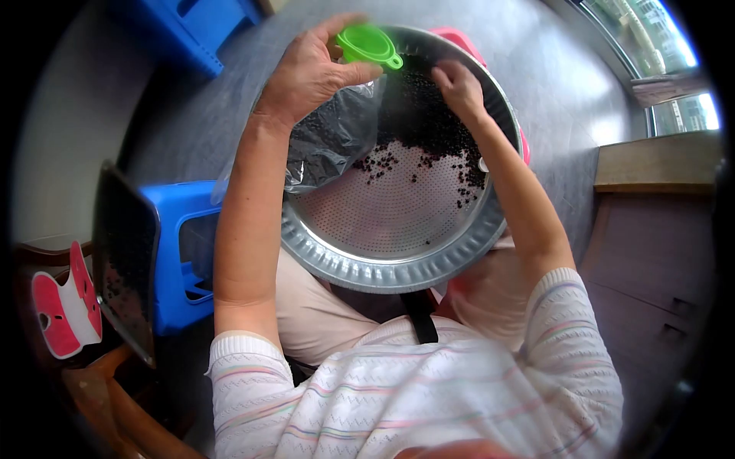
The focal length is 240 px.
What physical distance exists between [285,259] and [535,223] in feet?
1.11

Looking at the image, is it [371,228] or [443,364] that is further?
[371,228]

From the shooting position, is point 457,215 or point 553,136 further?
point 553,136

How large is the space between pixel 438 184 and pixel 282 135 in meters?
0.32

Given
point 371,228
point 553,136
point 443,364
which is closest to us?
point 443,364

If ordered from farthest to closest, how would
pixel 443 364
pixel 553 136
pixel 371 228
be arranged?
1. pixel 553 136
2. pixel 371 228
3. pixel 443 364

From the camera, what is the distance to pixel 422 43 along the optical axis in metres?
0.36

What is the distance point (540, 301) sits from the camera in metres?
0.18

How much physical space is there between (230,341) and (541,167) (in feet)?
3.56

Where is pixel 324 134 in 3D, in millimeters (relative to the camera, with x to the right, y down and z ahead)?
(-66, -122, 310)

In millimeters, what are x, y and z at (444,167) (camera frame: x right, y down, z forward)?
(138, -103, 423)

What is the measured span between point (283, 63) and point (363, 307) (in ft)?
2.54

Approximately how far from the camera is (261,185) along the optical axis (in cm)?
18.7

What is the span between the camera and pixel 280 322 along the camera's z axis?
293 mm

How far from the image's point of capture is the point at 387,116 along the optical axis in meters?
0.40

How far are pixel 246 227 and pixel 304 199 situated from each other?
235mm

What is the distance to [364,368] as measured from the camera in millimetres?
213

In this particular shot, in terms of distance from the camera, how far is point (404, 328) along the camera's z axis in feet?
1.20

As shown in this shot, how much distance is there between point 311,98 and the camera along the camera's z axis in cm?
16.8

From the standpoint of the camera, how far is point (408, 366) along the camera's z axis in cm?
21.4

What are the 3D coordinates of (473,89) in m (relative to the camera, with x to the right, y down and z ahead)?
(0.150, -0.194, 0.283)

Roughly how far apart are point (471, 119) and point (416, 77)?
176mm
